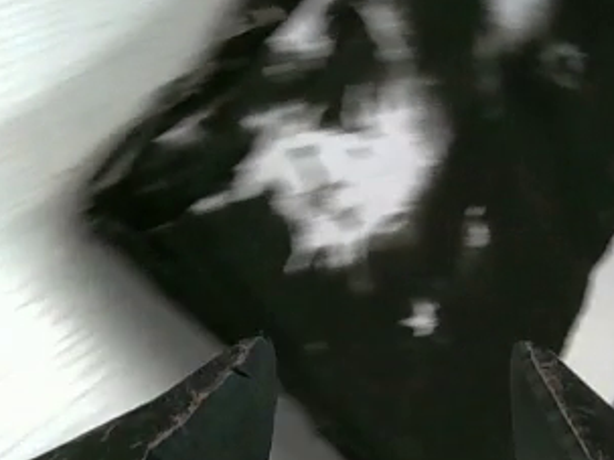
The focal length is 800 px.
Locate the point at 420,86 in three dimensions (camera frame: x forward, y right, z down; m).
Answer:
(0.296, 0.043, -0.053)

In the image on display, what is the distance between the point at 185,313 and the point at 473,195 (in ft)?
0.414

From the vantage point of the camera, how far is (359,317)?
27.3 cm

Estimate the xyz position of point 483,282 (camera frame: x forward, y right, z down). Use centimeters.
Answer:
(31.9, 7.2, 2.1)

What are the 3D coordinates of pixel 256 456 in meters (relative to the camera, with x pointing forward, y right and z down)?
(0.134, -0.008, 0.038)

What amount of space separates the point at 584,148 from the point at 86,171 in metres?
0.232

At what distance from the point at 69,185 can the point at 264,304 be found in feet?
0.226

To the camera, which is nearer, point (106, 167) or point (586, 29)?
point (106, 167)

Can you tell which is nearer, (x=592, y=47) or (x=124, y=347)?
(x=124, y=347)

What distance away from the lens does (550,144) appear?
1.156 ft

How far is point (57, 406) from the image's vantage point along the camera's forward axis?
24.8 cm

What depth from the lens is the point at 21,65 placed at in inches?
9.66

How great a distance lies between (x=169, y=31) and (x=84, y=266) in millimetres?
83

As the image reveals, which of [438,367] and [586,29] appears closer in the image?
[438,367]

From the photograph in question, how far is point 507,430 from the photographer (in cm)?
32.2

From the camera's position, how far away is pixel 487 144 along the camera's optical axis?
32.2 centimetres

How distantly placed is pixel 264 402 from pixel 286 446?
6.76 inches

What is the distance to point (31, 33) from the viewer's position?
248 mm

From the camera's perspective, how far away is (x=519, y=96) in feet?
1.107

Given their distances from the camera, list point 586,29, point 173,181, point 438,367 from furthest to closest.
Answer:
point 586,29
point 438,367
point 173,181

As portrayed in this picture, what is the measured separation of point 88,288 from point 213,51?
90 millimetres

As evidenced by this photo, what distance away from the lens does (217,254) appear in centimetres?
24.2

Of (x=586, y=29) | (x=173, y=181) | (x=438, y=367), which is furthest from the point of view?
(x=586, y=29)
